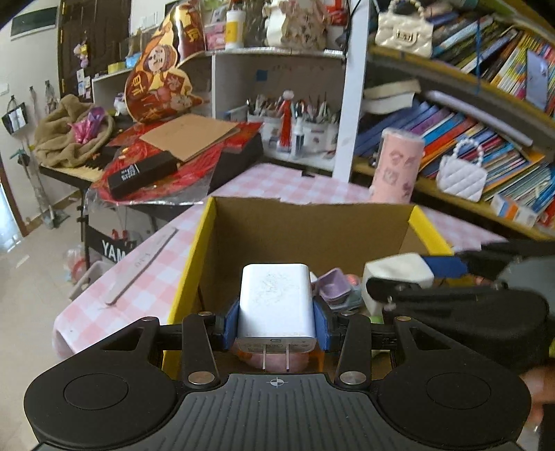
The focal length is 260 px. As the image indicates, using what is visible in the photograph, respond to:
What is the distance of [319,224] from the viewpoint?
0.287 m

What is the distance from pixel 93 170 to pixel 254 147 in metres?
0.484

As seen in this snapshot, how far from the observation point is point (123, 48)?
31.35 inches

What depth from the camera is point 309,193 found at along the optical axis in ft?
1.760

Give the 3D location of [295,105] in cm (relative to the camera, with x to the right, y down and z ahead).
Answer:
(5.1, -42.4, 74.5)

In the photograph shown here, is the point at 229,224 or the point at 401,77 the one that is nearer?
the point at 229,224

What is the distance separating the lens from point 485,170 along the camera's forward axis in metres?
0.479

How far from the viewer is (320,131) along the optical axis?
703mm

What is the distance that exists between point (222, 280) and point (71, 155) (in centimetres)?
72.8

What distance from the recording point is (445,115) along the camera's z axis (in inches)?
18.74

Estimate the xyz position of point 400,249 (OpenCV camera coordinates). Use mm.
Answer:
(157, 12, 310)

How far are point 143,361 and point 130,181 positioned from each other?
20.10 inches

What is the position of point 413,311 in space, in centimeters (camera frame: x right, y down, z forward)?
(6.9, 3.6, 11.7)

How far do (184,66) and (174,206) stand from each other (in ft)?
1.630

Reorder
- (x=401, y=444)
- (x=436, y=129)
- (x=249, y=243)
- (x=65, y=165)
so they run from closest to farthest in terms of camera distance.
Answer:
(x=401, y=444) → (x=249, y=243) → (x=436, y=129) → (x=65, y=165)

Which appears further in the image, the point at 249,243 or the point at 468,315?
the point at 249,243

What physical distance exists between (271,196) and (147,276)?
0.289 m

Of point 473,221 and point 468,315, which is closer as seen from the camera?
point 468,315

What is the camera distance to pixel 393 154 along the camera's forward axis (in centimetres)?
41.4

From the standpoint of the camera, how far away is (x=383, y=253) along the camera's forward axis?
316 mm

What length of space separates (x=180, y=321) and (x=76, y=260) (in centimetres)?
140.9

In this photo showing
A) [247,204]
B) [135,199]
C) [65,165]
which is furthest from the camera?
[65,165]

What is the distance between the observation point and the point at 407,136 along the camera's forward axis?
1.320 feet
